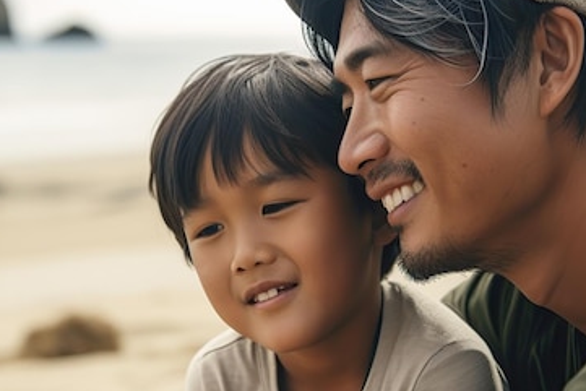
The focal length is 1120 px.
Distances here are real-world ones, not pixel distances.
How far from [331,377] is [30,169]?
11.8 meters

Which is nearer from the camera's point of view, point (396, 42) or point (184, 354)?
point (396, 42)

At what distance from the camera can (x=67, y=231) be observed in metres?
9.92

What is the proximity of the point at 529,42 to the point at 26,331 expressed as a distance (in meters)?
4.38

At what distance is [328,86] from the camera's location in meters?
2.46

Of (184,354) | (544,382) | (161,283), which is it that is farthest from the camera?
(161,283)

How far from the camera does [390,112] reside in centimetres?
214

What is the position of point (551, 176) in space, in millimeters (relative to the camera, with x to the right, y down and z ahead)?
(513, -39, 2215)

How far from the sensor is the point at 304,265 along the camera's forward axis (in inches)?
86.7

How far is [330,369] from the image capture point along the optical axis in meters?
2.39

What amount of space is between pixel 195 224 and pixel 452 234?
540mm

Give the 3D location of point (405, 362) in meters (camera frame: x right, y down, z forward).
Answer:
(0.23, 0.34, 2.27)

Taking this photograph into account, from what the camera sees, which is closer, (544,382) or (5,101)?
(544,382)

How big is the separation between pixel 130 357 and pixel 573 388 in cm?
439

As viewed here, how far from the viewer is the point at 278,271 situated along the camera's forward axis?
220cm

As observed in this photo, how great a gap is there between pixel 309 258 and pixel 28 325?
15.6ft

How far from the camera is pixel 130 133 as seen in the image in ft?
59.3

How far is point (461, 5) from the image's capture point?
2.14 meters

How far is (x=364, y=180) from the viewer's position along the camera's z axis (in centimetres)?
231

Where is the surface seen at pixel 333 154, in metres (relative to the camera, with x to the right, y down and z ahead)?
(0.09, -0.08, 2.35)

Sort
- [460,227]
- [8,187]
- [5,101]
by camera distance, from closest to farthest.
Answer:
1. [460,227]
2. [8,187]
3. [5,101]

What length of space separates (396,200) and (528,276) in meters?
0.35

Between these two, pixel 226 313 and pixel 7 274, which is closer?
pixel 226 313
